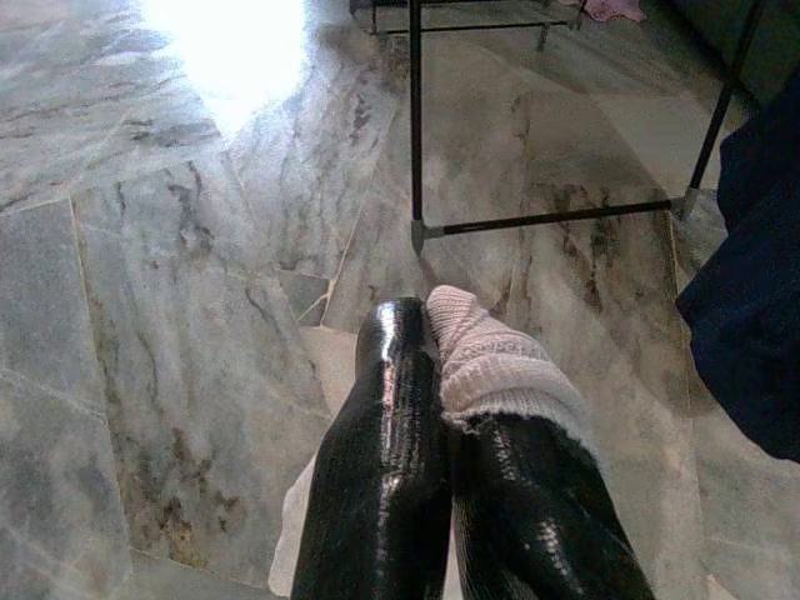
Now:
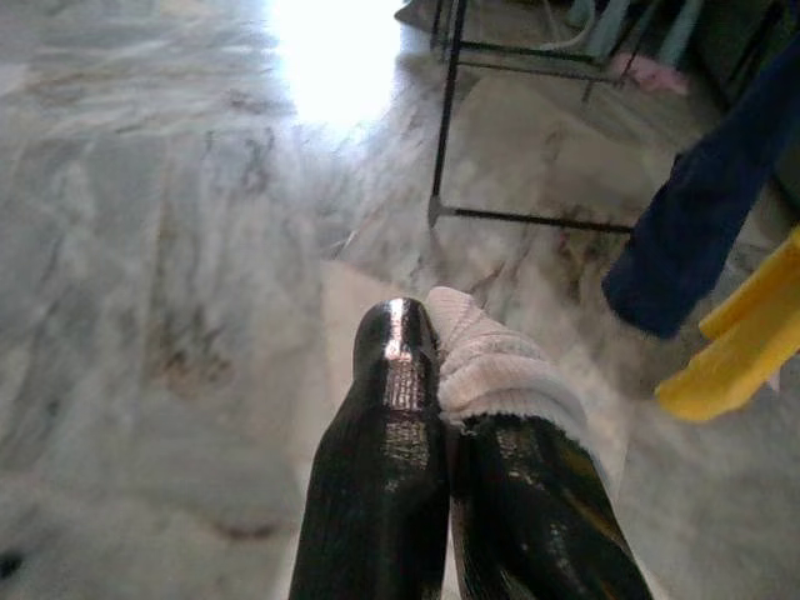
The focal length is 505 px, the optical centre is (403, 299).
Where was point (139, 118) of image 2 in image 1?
[19, 184]
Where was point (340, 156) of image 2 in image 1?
[287, 183]
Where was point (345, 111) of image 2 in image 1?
[275, 120]
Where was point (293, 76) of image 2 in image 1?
[198, 85]
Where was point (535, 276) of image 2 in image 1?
[548, 288]
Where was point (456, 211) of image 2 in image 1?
[444, 230]
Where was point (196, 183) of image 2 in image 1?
[122, 261]
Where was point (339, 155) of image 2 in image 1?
[285, 182]
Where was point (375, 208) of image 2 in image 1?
[348, 243]
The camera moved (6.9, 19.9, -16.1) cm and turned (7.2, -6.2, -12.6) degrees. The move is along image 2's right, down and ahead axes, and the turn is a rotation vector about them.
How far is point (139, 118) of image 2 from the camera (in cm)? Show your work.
Same point in image 1: (19, 184)
Lens distortion: small
With the camera's turn undone = (19, 184) rotated by (-7.2, 6.2, 12.6) degrees = (131, 187)
Disparity in y = 187 - 118 = 69 px
Pixels from centre = 187 - 299 = -112 px
Depth = (focal length * move down - pixels from centre * move ahead) / disparity = (505 * 19.9 - (-112) * (-16.1)) / 69 = (10049.5 - 1803.2) / 69 = 8246.3 / 69 = 119.5 cm
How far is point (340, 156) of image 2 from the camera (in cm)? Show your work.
Same point in image 1: (287, 183)
Lens distortion: small
With the camera's turn undone = (287, 183) rotated by (-7.2, 6.2, 12.6) degrees = (365, 234)
Disparity in y = 234 - 156 = 78 px
Pixels from centre = 234 - 299 = -65 px
Depth = (focal length * move down - pixels from centre * move ahead) / disparity = (505 * 19.9 - (-65) * (-16.1)) / 78 = (10049.5 - 1046.5) / 78 = 9003 / 78 = 115.4 cm
